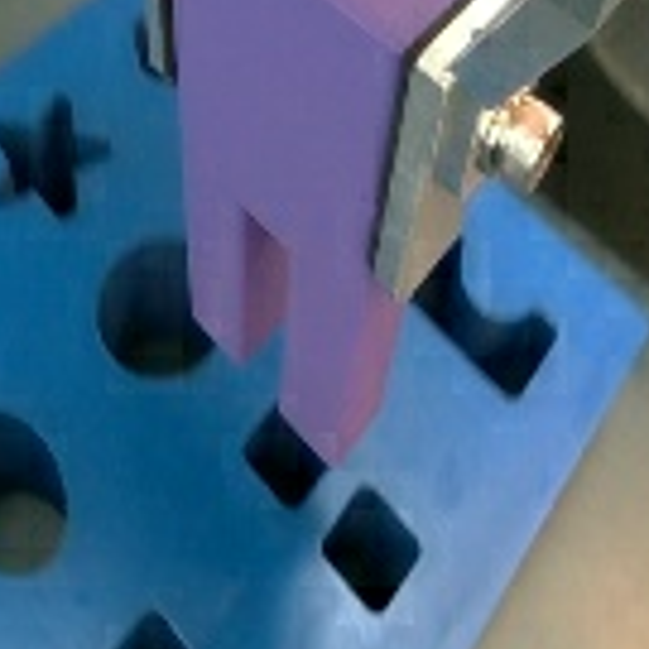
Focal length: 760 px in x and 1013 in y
### Could you tell me how far apart point column 170, row 300 and point column 550, row 334 really are? Round it.
5 inches.

### Could you tell me how far apart point column 26, row 60 and point column 88, row 497 really are? Round it.
6 inches.

### Could you tell me how far apart point column 79, row 449 and point column 391, row 497 really are? Round it.
4 inches.

### At what distance from the camera does point column 26, row 60 appear? Round it.
11 inches.

### In this picture, how far from the camera is point column 79, row 449? Round it.
9 inches.

### What's the distance to point column 117, row 103 from the camera position? Round it.
11 inches.

